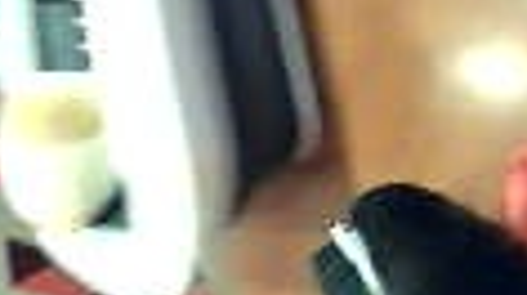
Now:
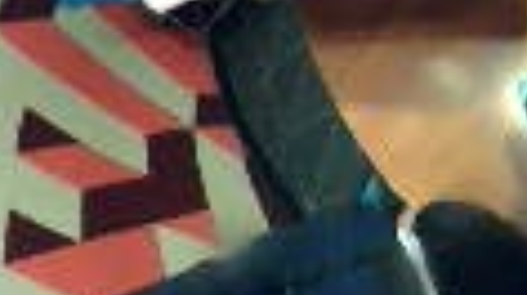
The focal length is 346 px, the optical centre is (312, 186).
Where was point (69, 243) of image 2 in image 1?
out of view
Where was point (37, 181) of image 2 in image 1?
out of view
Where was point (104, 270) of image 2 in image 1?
out of view
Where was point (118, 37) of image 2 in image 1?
hidden
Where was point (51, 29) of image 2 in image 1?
hidden
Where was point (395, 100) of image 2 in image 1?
[272, 277]
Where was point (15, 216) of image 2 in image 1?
out of view
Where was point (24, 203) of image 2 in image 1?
out of view
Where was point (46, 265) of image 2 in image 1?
out of view
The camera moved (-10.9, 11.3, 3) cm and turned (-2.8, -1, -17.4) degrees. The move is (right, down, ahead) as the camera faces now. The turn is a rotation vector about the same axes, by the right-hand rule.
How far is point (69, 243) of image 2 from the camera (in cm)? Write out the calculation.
Match in image 1: out of view, so can't triangulate
Depth ≈ 114.1 cm
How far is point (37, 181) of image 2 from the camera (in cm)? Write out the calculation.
Match in image 1: out of view, so can't triangulate
Depth ≈ 119.1 cm
